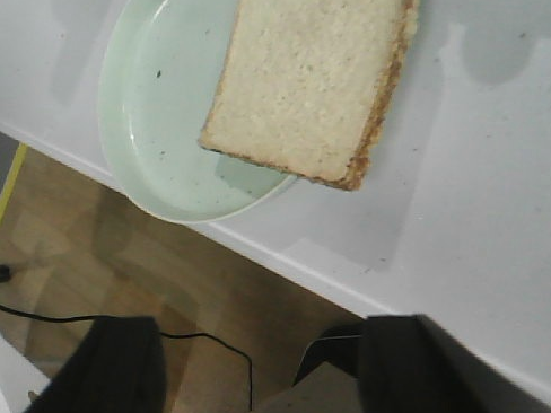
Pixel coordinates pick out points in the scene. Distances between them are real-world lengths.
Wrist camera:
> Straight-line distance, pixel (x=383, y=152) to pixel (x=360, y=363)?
7.1in
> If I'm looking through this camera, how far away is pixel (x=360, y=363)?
4.5in
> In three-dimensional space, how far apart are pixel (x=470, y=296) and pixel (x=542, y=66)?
4.1in
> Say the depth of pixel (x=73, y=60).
17.0in
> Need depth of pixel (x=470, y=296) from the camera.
9.7in
